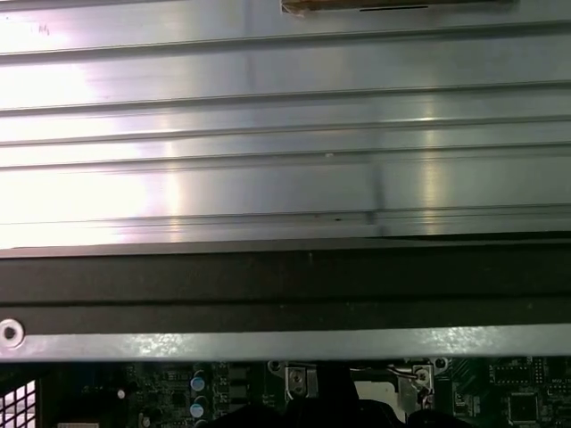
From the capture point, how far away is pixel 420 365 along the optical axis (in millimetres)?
198

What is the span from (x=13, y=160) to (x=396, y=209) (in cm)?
27.4

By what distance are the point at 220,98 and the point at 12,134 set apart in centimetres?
14.9

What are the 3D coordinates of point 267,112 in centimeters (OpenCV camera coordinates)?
(-1.2, -7.0, 23.8)

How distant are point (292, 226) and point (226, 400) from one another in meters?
0.116

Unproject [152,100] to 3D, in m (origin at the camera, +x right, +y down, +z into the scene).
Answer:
(-0.090, -0.079, 0.238)

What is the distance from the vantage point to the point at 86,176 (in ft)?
0.833

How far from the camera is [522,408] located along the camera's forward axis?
19.9 cm

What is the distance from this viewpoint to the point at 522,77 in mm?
229

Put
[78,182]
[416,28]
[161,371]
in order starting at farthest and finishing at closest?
1. [78,182]
2. [416,28]
3. [161,371]

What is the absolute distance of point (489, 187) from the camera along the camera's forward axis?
0.794ft

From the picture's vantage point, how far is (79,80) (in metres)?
0.240

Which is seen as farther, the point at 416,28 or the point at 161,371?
the point at 416,28

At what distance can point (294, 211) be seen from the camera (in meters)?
0.250

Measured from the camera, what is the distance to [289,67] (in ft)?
0.772

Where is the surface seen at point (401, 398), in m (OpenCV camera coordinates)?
(0.064, 0.101, 0.196)

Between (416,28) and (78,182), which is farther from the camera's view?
(78,182)

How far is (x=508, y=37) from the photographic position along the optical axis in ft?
0.752

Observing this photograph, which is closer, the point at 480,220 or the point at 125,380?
the point at 125,380

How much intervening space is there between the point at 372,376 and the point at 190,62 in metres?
0.227

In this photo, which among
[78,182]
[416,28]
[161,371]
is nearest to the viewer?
[161,371]

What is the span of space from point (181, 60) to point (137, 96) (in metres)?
0.038
